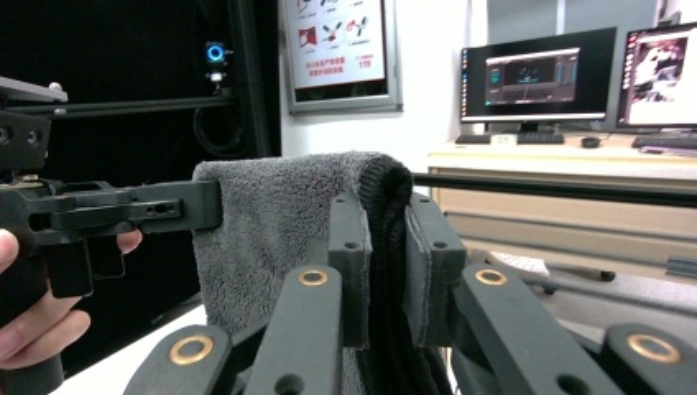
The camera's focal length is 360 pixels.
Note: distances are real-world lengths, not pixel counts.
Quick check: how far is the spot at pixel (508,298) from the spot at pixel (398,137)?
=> 1.56 metres or so.
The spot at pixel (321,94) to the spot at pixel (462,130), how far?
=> 0.76 metres
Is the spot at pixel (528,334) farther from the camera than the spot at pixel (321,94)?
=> no
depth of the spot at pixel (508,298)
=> About 0.06 metres.
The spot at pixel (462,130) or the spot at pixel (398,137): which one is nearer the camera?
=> The spot at pixel (398,137) is closer.
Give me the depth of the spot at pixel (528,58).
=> That's 1.59 metres.
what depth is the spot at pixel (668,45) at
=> Roughly 1.28 metres.
